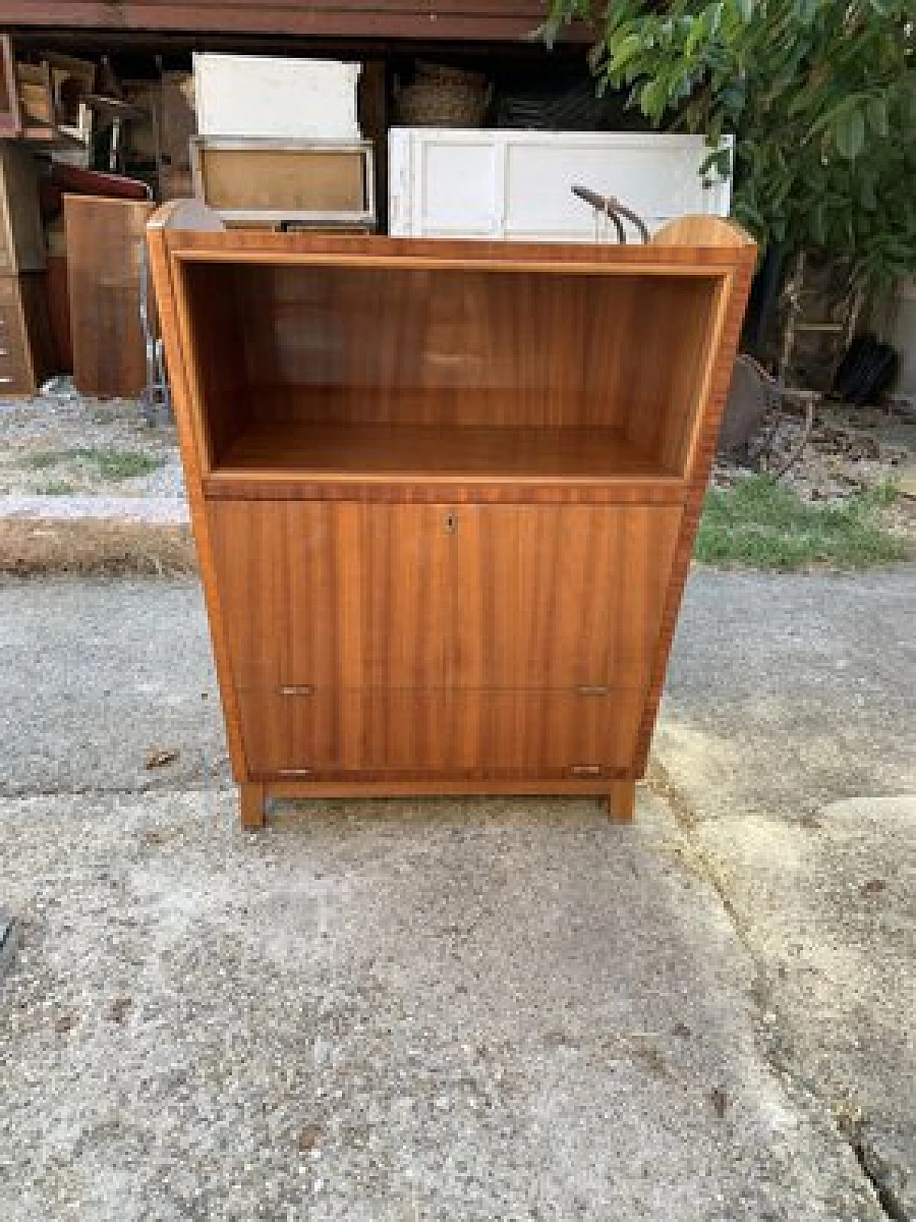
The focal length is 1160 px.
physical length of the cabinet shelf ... 71cm.
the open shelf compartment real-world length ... 84cm.
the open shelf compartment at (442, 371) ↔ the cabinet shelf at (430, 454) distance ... 24cm.
